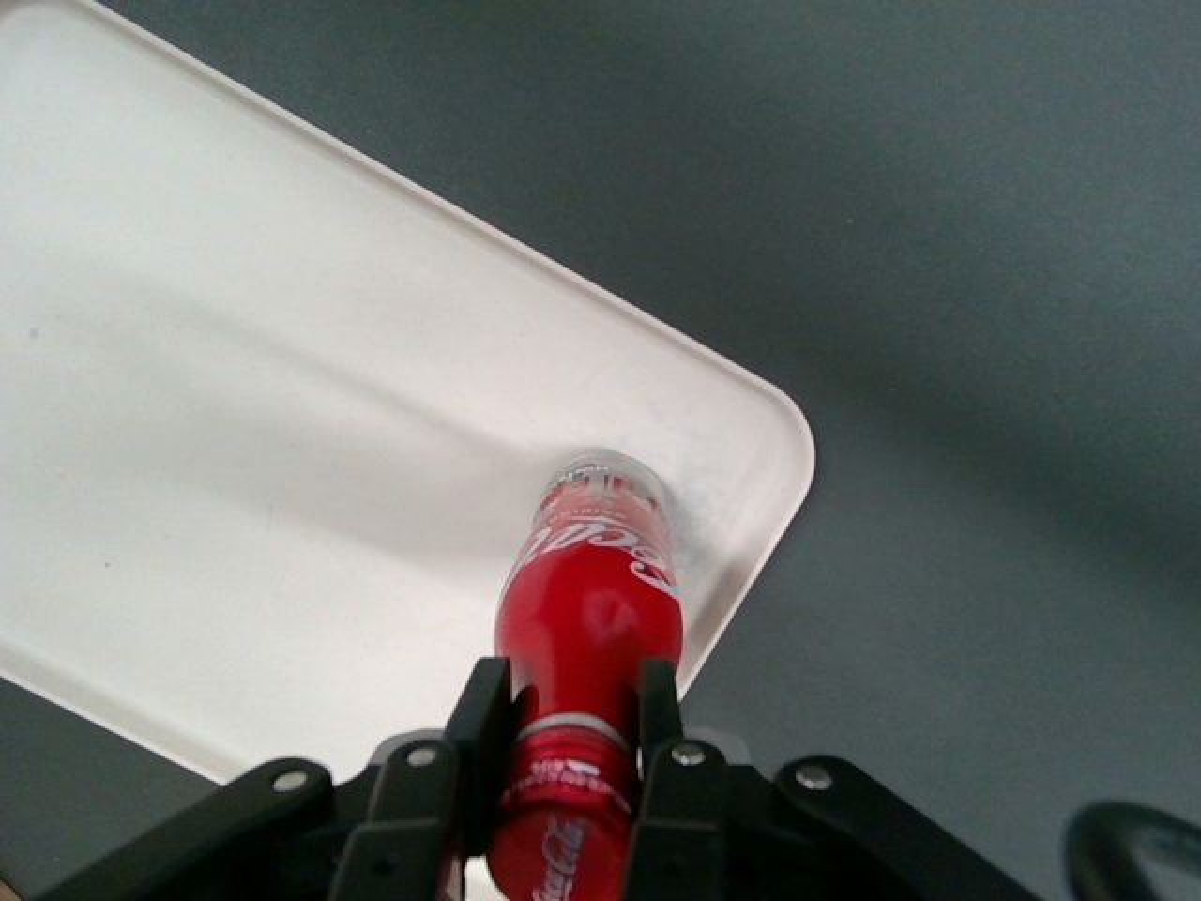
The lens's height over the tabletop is 29.9 cm.
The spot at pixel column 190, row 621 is 0.0 cm above the tabletop.
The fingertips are 15.4 cm off the tabletop.
